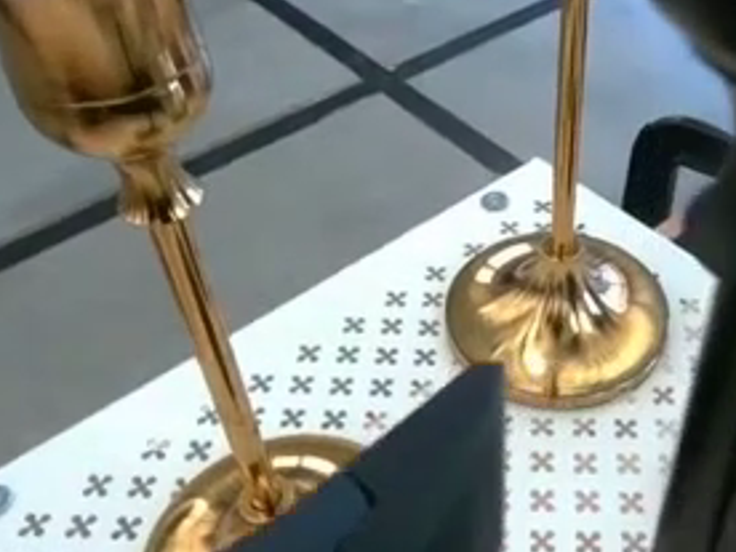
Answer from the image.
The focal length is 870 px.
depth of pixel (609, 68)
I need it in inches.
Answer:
about 91.7 inches
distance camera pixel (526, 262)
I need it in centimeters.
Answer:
about 26.1 centimeters
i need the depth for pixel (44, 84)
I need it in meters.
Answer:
about 0.114 meters
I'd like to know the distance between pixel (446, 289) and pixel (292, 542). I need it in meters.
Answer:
about 0.224 meters
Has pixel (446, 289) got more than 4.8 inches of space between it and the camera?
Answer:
yes
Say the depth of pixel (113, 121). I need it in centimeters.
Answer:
about 11.8 centimeters
